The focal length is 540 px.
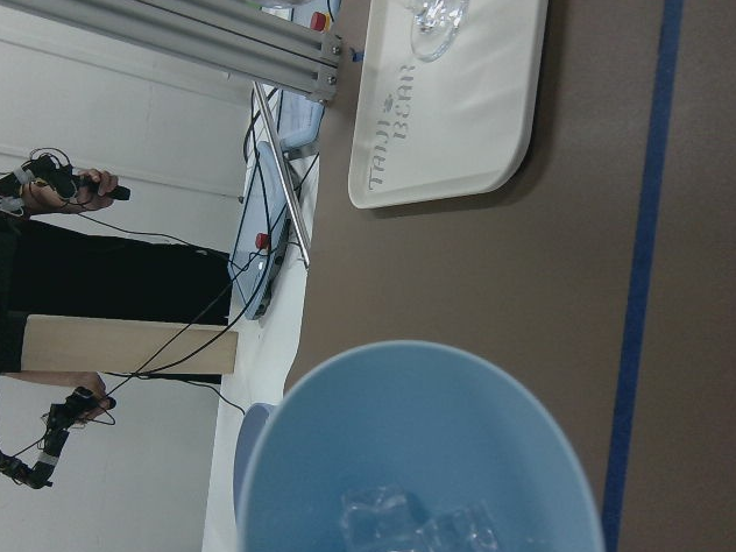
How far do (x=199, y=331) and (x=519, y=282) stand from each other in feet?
3.00

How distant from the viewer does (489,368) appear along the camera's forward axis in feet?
0.60

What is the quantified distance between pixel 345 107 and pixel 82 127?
77.11 inches

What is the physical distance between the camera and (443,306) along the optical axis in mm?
378

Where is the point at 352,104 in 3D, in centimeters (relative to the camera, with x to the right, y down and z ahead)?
(-1.5, -16.9, 53.4)

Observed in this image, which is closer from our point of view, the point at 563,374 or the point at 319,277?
the point at 563,374

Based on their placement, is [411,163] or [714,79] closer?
[714,79]

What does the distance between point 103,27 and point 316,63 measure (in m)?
0.20

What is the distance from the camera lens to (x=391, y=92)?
47.0 cm

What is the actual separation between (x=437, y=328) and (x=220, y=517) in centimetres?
93.4

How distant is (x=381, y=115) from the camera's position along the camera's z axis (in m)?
0.48

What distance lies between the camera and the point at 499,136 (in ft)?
1.13

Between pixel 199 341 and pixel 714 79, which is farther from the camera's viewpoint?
pixel 199 341

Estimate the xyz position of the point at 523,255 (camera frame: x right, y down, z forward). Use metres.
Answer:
(0.091, -0.012, 0.317)

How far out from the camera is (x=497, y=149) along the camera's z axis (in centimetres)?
34.3

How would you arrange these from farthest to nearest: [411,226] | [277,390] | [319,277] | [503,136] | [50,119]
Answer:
1. [50,119]
2. [277,390]
3. [319,277]
4. [411,226]
5. [503,136]

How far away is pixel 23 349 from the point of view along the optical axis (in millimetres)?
983

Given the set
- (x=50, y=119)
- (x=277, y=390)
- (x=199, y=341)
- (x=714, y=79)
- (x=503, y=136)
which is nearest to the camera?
(x=714, y=79)

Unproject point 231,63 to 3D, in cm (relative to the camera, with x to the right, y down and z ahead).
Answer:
(-13.0, -20.3, 51.7)

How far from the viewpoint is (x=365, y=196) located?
0.48 metres

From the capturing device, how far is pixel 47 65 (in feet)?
6.77

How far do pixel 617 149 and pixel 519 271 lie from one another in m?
0.09

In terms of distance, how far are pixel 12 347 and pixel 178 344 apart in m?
0.29
